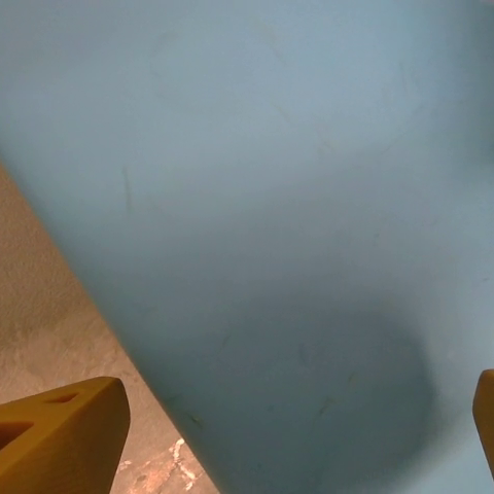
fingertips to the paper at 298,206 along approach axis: 1.3 centimeters.
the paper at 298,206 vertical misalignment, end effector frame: Up by 4.1 centimeters.
